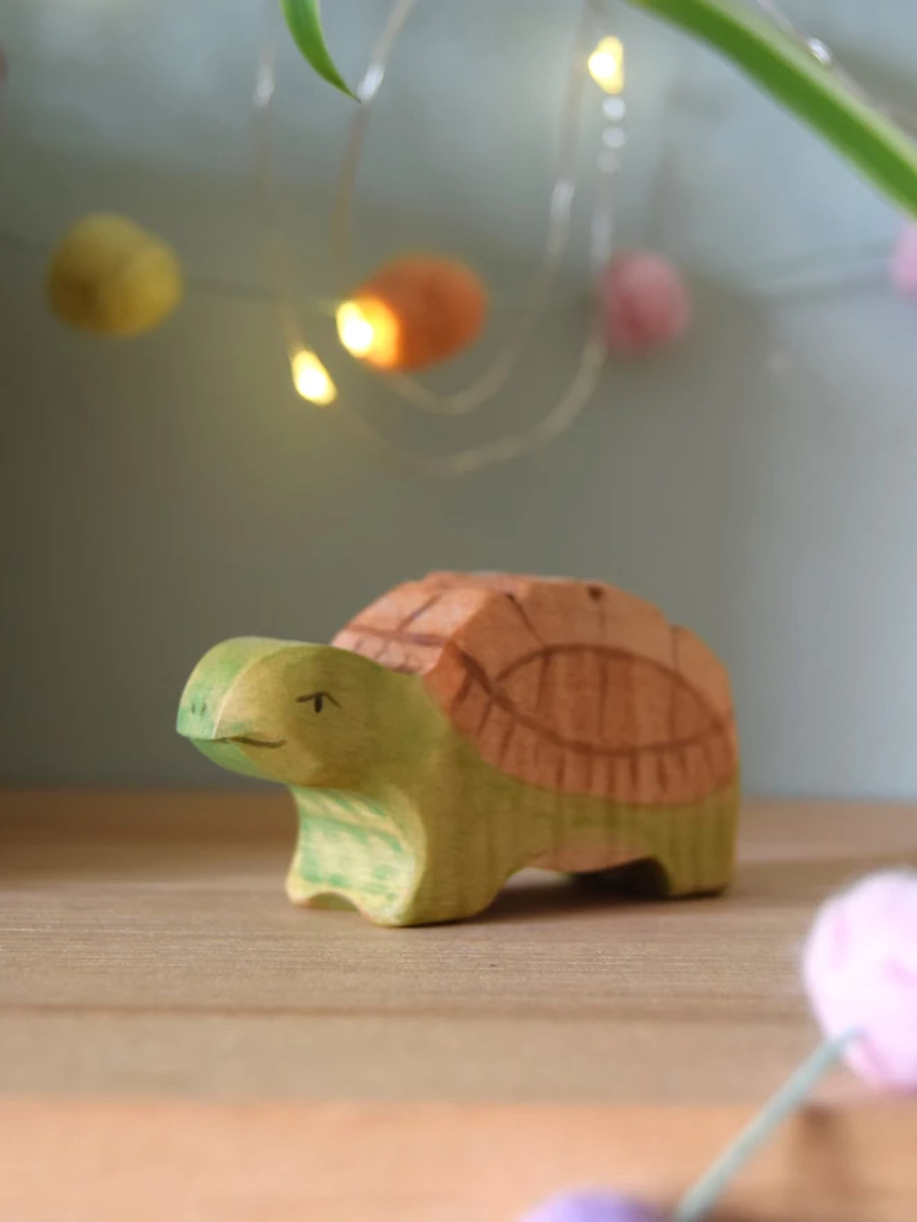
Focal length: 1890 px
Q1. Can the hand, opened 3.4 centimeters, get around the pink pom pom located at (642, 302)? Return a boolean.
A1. true

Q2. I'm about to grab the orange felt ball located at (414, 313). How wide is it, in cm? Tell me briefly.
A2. Approximately 2.4 centimeters.

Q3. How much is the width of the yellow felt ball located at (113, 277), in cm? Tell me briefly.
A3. That'd be about 2.1 centimeters.

